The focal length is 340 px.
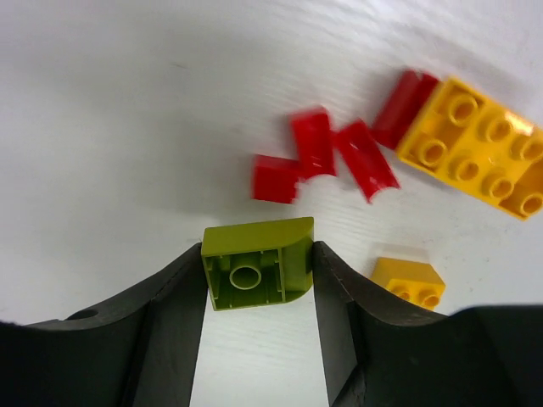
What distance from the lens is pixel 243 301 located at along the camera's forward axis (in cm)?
14.2

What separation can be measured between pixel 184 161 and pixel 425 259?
140 mm

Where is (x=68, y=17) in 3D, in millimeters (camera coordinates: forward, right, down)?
(128, -79, -73)

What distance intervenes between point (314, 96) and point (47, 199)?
0.445 ft

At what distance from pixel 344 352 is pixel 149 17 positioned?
13.6 centimetres

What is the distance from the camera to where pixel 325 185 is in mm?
164

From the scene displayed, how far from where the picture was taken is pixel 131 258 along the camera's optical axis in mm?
178

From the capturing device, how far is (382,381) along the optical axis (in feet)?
0.199

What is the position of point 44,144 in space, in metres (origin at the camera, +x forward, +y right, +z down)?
(0.149, -0.103, -0.028)

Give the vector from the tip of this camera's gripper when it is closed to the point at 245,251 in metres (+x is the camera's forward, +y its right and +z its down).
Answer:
(-0.020, -0.005, -0.002)

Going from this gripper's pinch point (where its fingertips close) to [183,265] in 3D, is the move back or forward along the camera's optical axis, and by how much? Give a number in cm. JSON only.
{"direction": "back", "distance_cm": 3.6}

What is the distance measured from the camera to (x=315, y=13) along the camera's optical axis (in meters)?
0.131

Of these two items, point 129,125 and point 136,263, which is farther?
point 136,263

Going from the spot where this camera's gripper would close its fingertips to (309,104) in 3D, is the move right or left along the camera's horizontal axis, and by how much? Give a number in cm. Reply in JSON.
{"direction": "right", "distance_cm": 2.1}

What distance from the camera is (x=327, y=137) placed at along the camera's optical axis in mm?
140

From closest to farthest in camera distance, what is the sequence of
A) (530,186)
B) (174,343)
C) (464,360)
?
(464,360) < (174,343) < (530,186)

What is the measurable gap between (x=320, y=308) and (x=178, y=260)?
0.054 m

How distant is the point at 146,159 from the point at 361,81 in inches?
4.02

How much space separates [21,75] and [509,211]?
0.204 m

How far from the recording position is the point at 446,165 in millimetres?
122

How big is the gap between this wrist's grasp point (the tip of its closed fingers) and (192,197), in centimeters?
4.4

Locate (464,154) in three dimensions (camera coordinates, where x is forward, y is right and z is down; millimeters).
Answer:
(120, 69, -18)

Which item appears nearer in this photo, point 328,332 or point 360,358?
point 360,358

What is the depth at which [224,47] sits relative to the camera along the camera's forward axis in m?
0.135

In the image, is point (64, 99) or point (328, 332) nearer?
point (328, 332)

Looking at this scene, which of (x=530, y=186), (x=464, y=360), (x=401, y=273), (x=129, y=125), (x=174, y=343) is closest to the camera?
(x=464, y=360)

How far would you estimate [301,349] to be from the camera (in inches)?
8.47
